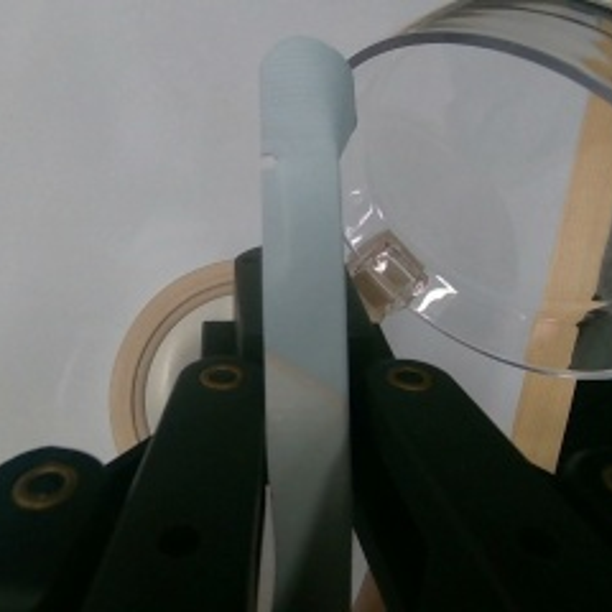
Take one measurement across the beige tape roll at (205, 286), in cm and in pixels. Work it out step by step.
Real size ≈ 5.2 cm
Edges: (112, 428), (207, 265)
Size in the image = sqrt((207 - 112)^2 + (428 - 265)^2) = 189 px
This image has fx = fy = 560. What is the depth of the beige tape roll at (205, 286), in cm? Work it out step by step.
Depth = focal length * real size / size in the image = 560 * 5.2 / 189 = 15.4 cm
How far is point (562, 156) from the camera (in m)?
0.26
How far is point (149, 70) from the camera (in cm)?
25.6
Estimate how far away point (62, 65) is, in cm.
25.4
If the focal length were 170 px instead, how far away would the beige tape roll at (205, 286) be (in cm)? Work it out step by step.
Depth = focal length * real size / size in the image = 170 * 5.2 / 189 = 4.7 cm
